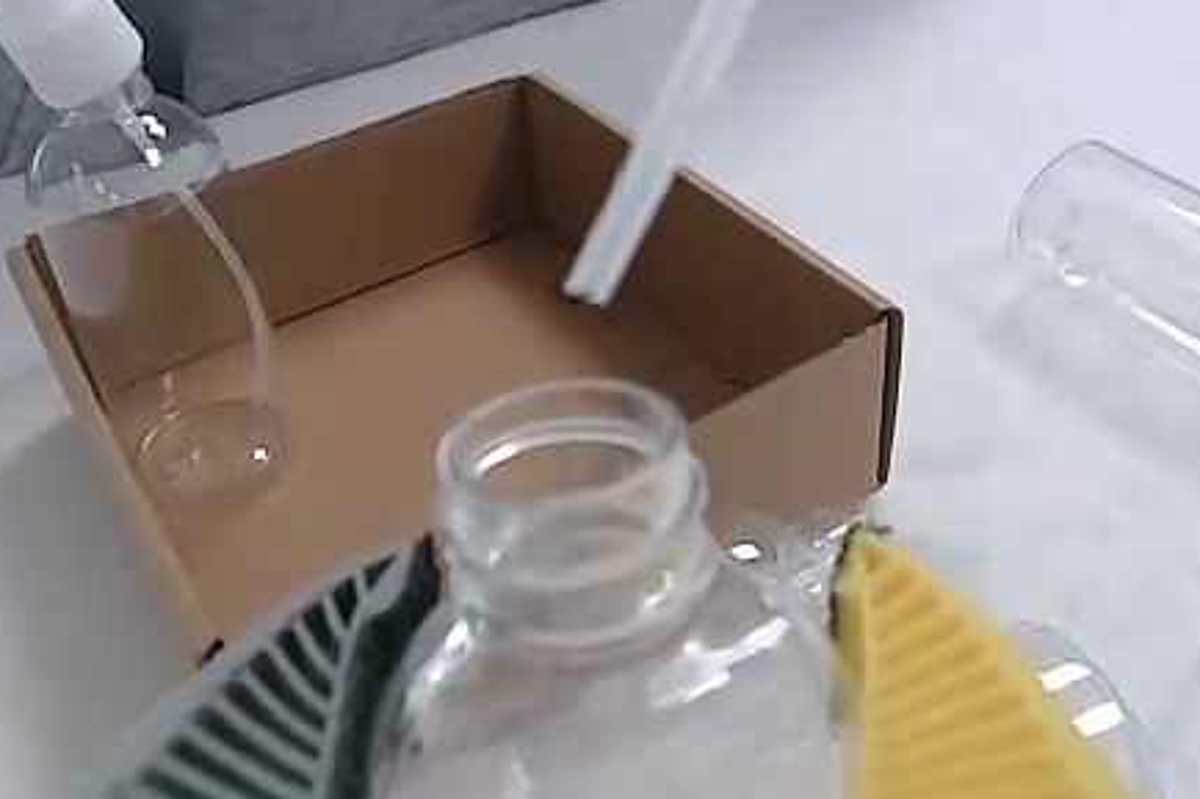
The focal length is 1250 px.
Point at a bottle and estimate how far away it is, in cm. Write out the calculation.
Location: (123, 147)
Endpoints: (33, 208), (214, 138)
Span in the image = sqrt((214 - 33)^2 + (208 - 138)^2) = 194 px
Real span: about 4.4 cm
Depth = focal length * real span / span in the image = 1250 * 4.4 / 194 = 28.4 cm
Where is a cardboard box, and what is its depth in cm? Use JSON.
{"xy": [405, 244], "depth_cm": 40.9}
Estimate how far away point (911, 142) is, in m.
0.445
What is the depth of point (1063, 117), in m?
0.442
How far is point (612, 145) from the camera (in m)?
0.370
